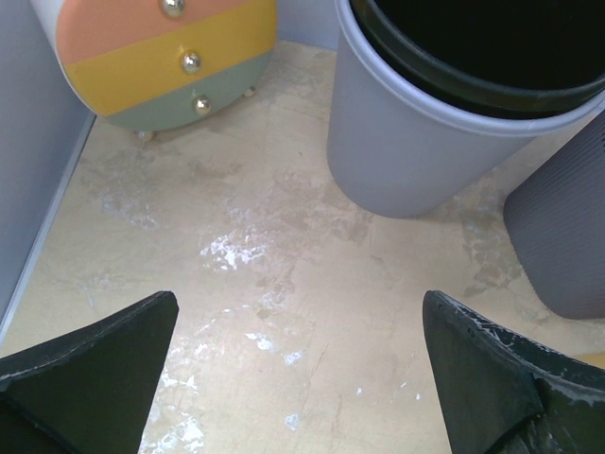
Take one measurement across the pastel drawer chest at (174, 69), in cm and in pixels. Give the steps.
Actual size ≈ 23.2 cm
Endpoints: (63, 69), (265, 69)
Size in pixels = 265 - 63 = 202 px
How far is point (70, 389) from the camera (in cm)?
8.2
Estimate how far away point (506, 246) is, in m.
0.559
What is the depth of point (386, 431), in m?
0.470
